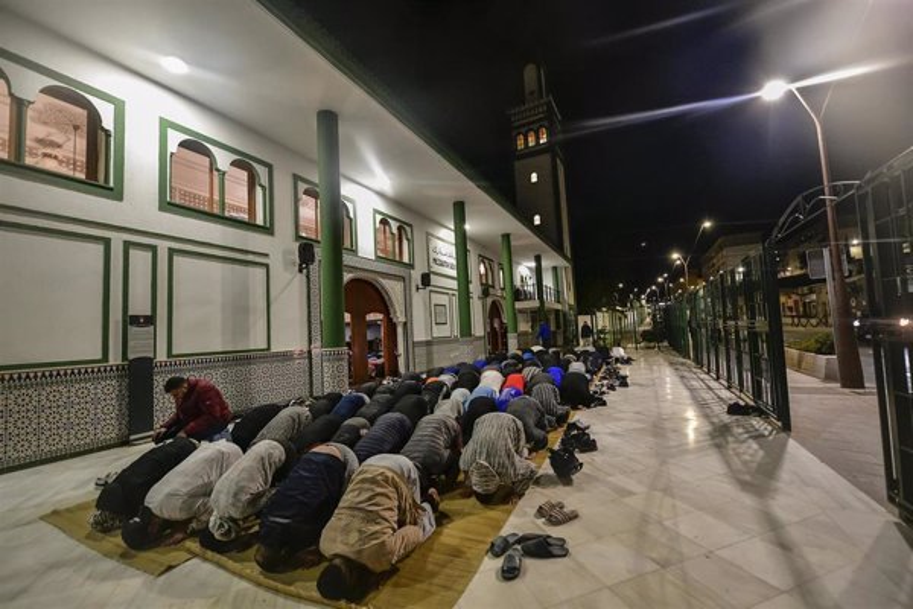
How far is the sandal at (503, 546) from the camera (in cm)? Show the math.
Endpoints: (489, 555), (517, 533)
True span ≈ 23.7 cm
Apparent span = √((517 - 489)² + (555 - 533)²) = 36 px
Focal length ≈ 410 px
Distance from the camera = focal length · true span / apparent span = 410 · 23.7 / 36 = 269.9 cm
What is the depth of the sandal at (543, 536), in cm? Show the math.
Endpoints: (518, 539), (565, 539)
True span ≈ 31.3 cm
Apparent span = 565 - 518 = 47 px
Distance from the camera = focal length · true span / apparent span = 410 · 31.3 / 47 = 273.0 cm
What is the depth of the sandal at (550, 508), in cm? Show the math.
Endpoints: (535, 515), (563, 502)
True span ≈ 23.7 cm
Apparent span = √((563 - 535)² + (515 - 502)²) = 31 px
Distance from the camera = focal length · true span / apparent span = 410 · 23.7 / 31 = 313.5 cm
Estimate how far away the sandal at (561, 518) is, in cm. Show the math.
Endpoints: (544, 518), (579, 516)
True span ≈ 26.3 cm
Apparent span = √((579 - 544)² + (518 - 516)²) = 35 px
Distance from the camera = focal length · true span / apparent span = 410 · 26.3 / 35 = 308.1 cm
